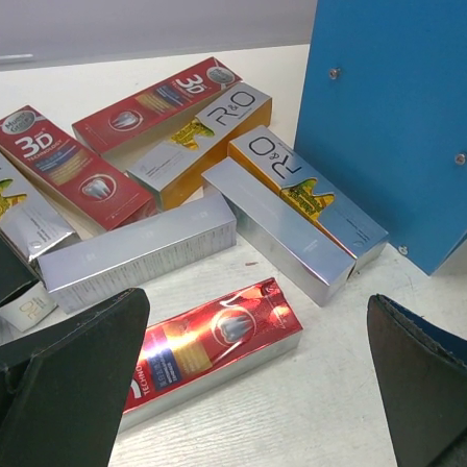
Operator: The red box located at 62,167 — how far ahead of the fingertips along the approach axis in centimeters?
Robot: In the pointing direction, the distance still to close between the jaws and the red box located at 62,167 is 23.4 centimetres.
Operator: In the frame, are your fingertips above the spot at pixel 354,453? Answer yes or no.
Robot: Yes.
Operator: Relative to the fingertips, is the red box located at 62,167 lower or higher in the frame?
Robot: The red box located at 62,167 is higher in the frame.
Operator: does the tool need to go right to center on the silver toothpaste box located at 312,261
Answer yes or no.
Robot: yes
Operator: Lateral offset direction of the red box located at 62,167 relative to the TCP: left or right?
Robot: The red box located at 62,167 lies to the gripper's left.
